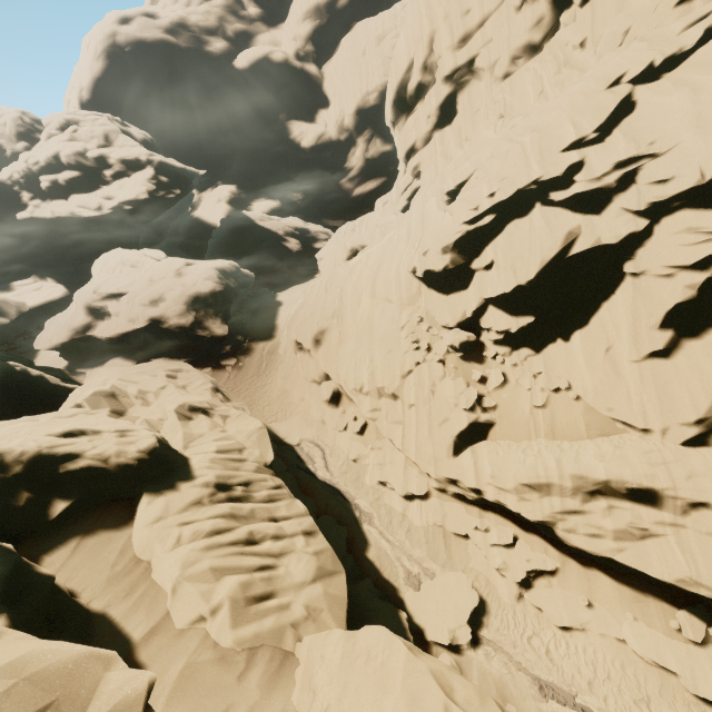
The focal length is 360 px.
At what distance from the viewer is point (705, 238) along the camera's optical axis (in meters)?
11.0

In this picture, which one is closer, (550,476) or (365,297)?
(550,476)

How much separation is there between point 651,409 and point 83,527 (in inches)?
712

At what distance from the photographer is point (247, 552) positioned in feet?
34.7

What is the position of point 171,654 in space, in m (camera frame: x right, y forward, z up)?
(-4.00, 7.74, -6.49)

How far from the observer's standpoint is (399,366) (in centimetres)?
1788

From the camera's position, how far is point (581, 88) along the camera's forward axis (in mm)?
14750

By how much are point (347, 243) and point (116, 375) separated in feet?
70.2

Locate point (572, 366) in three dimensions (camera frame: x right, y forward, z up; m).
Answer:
(8.67, 14.26, -0.42)

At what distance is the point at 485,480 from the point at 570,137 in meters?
13.6

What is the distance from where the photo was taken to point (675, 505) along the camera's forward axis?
10969mm

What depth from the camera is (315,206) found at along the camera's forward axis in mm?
76688

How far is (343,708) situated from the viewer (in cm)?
689

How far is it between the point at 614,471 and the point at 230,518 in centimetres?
1249

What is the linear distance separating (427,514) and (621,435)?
320 inches

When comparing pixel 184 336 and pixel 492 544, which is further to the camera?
pixel 184 336

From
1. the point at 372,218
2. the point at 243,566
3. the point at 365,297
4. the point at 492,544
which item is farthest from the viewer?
the point at 372,218

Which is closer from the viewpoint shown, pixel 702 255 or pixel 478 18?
pixel 702 255

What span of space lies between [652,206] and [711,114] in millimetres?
2621

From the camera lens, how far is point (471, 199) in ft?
56.3

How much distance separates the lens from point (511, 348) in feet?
53.8

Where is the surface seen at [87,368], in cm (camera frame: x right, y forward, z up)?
(-2145, 2842, -102)

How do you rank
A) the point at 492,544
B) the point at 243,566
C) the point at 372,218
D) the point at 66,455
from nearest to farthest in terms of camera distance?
the point at 243,566, the point at 66,455, the point at 492,544, the point at 372,218
